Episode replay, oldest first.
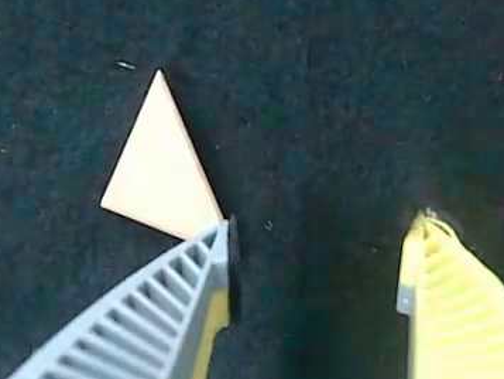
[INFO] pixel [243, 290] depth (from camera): 15 cm
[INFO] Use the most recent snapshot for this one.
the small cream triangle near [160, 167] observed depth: 15 cm
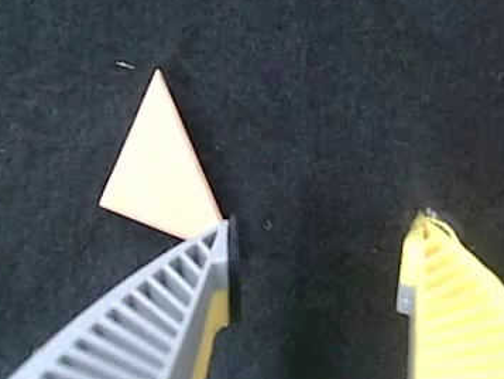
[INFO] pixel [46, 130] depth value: 16 cm
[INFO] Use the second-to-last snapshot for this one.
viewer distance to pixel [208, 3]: 16 cm
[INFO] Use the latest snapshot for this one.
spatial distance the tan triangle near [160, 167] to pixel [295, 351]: 5 cm
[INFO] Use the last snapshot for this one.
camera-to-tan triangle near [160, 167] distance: 15 cm
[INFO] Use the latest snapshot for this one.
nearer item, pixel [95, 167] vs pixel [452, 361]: pixel [452, 361]
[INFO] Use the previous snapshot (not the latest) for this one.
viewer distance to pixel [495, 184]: 15 cm
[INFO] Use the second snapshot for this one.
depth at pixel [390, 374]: 15 cm
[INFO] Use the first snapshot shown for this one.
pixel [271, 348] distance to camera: 15 cm
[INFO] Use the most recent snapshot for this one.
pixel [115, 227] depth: 15 cm
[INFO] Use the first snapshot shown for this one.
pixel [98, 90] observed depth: 16 cm
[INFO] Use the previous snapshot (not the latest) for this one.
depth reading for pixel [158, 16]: 16 cm
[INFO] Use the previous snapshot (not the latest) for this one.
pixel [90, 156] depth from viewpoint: 16 cm
